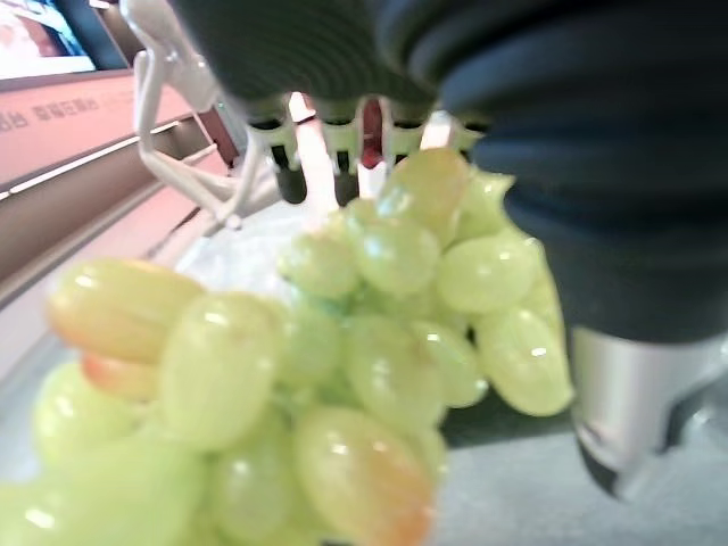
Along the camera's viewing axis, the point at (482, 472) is 11.3 cm out.
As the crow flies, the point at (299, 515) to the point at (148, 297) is 6.7 cm.
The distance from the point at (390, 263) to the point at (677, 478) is 9.7 cm.
